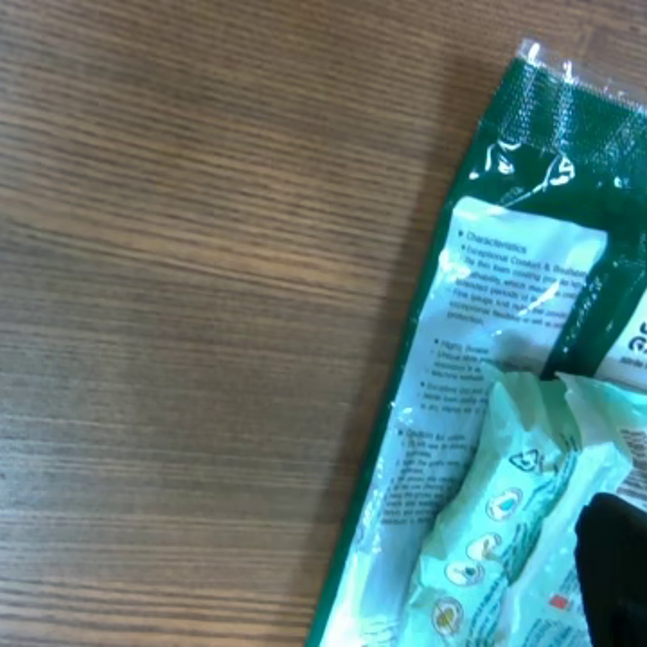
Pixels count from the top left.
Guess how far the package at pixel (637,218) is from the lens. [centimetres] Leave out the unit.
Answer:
18.4
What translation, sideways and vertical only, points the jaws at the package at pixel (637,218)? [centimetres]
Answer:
right 11.6, up 2.1
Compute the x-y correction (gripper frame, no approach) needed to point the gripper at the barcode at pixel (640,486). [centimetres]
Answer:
right 11.7, down 5.5
